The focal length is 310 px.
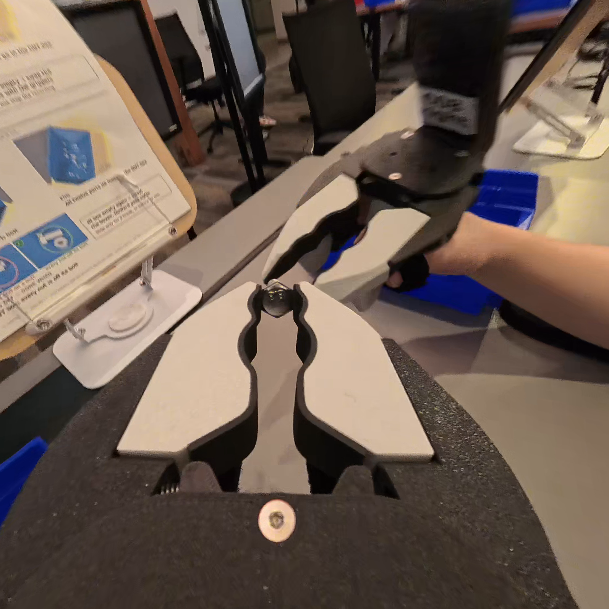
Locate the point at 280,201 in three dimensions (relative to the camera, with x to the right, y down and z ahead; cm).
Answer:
(-6.3, -24.1, 72.4)

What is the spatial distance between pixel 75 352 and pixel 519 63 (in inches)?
68.70

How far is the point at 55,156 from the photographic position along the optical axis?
326mm

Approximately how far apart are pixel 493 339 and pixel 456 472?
1.287ft

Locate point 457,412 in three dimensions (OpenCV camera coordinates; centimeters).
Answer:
(3.6, 2.6, 7.6)

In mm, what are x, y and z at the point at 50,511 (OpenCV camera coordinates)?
(-44, 36, 49)

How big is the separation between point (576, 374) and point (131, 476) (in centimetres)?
44.6

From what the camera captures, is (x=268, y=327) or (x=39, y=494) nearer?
(x=39, y=494)

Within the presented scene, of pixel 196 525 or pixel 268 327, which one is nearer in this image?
pixel 196 525

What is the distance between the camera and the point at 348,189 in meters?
0.21

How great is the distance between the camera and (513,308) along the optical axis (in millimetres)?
411

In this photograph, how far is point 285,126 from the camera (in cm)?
334.5

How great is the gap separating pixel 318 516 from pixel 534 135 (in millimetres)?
1072

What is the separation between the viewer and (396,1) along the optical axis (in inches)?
131.13

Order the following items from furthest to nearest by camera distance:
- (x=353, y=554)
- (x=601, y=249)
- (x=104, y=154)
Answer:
(x=104, y=154) > (x=601, y=249) > (x=353, y=554)

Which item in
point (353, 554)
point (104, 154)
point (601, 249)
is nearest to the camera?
point (353, 554)

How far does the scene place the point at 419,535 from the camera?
50mm

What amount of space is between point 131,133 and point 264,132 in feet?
11.03

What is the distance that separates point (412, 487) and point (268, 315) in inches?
16.60

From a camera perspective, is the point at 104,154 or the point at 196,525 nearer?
the point at 196,525

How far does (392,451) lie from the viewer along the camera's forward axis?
0.216 feet

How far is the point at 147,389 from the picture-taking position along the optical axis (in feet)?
0.24

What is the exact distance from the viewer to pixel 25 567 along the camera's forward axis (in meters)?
0.04
